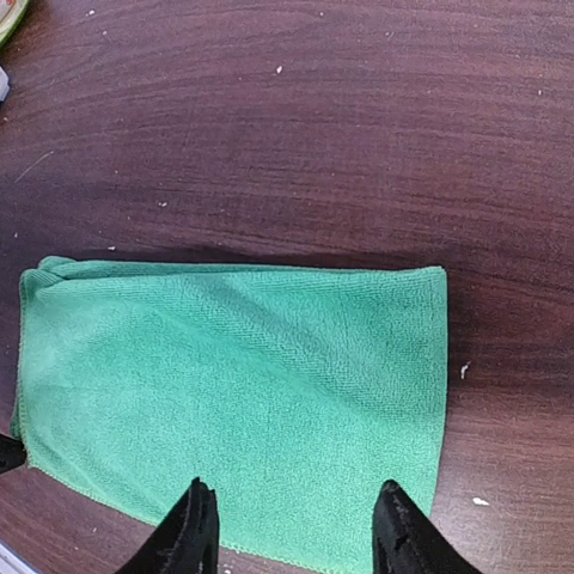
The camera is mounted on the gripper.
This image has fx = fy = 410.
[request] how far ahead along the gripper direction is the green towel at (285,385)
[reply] 91mm or so.
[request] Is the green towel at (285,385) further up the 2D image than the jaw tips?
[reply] Yes.
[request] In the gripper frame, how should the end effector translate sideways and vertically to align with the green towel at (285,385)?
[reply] Go 3mm left and 32mm down.
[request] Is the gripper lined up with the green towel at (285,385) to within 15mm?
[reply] No.
